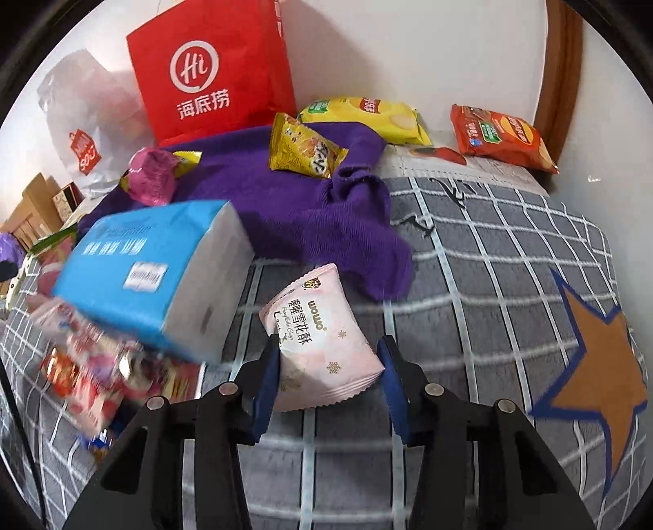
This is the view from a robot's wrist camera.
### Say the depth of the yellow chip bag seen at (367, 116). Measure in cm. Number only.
28.7

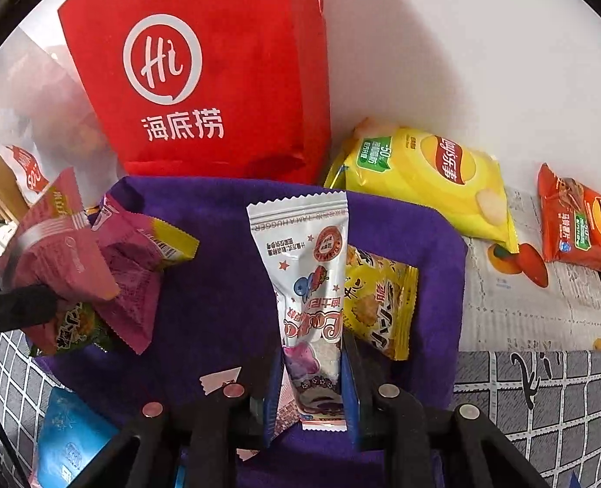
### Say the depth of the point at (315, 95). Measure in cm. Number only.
19.2

